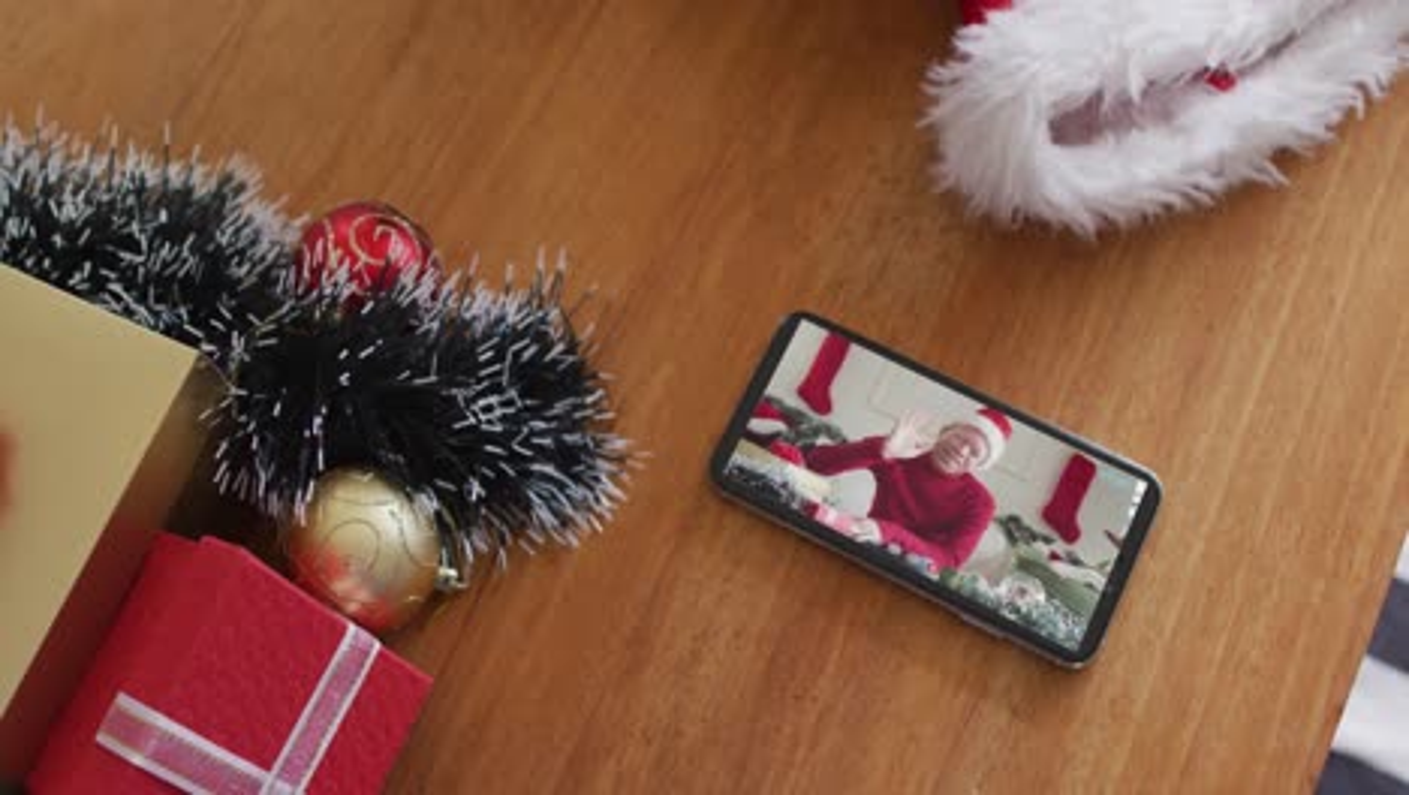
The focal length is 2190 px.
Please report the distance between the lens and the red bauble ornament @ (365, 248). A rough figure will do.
approx. 85 cm
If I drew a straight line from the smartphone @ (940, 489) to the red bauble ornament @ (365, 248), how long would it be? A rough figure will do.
approx. 25 cm
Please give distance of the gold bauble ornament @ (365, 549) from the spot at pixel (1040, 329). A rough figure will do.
approx. 29 cm
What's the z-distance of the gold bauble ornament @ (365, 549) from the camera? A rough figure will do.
approx. 82 cm
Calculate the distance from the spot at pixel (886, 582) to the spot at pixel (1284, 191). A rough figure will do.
approx. 24 cm
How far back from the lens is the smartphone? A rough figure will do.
approx. 88 cm
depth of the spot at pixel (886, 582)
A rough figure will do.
approx. 87 cm
